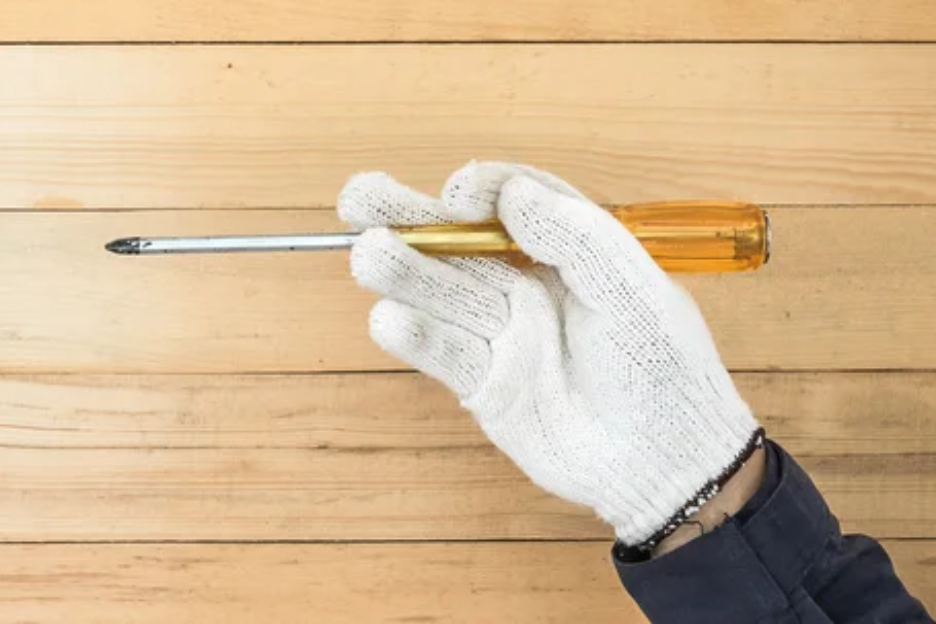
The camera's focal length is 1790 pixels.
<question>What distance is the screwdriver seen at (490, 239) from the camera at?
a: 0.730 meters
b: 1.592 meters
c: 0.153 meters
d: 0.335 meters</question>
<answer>a</answer>
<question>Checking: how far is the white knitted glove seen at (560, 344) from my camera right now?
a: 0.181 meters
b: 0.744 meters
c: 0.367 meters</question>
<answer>b</answer>
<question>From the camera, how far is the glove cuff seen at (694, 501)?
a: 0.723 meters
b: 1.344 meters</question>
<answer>a</answer>
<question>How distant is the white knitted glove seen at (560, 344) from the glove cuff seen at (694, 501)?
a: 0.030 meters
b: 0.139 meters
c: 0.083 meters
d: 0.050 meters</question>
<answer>c</answer>
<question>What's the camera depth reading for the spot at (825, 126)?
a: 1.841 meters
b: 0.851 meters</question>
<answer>b</answer>
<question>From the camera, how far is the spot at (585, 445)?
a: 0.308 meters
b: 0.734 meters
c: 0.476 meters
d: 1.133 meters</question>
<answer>b</answer>
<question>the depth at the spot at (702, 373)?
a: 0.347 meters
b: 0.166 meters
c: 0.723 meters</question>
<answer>c</answer>
